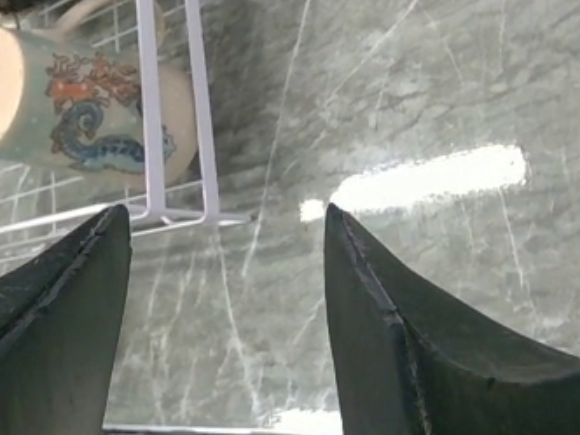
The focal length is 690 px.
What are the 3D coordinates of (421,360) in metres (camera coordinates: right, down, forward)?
(0.014, 0.015, 0.077)

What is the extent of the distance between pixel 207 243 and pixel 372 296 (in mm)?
430

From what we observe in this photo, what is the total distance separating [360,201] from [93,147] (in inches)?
6.82

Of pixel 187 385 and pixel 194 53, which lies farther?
pixel 187 385

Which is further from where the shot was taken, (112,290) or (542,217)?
(542,217)

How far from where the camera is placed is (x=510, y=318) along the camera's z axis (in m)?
0.399

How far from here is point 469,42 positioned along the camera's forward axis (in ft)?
1.368

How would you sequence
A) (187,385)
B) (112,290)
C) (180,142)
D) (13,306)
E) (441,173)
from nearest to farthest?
(13,306) → (112,290) → (441,173) → (180,142) → (187,385)

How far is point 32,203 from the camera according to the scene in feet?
2.098

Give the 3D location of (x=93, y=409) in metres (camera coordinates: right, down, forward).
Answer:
(-0.034, 0.033, 0.121)

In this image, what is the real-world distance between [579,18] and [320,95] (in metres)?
0.169

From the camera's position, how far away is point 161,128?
0.433 meters

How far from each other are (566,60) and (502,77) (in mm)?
36

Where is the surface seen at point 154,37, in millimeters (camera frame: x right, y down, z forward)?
(-87, -115, 425)

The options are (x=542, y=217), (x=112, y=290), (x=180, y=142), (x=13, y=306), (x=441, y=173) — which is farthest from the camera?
(x=180, y=142)

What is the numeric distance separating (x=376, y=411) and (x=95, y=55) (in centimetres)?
36.3

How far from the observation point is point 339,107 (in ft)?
1.522

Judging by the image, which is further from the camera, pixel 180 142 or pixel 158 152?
pixel 180 142

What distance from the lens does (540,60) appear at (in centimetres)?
39.4

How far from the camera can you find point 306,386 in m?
0.468

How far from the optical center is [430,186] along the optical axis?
0.427 m

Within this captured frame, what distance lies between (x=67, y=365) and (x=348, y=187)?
364 mm

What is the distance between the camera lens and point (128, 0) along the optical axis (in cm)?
57.9
